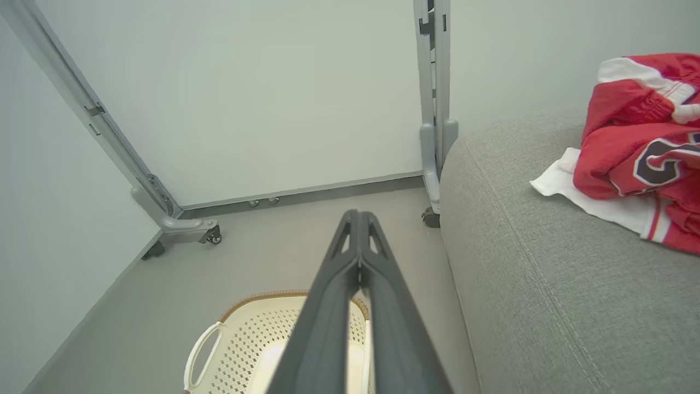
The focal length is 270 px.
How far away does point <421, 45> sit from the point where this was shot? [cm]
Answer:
approximately 66.9 cm
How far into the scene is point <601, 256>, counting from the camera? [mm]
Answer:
approximately 232 mm
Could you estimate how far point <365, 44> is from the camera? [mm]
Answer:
approximately 673 mm
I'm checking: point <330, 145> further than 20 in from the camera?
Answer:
yes
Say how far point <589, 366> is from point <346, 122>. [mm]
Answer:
approximately 721 mm
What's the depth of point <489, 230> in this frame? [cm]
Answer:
approximately 33.5 cm
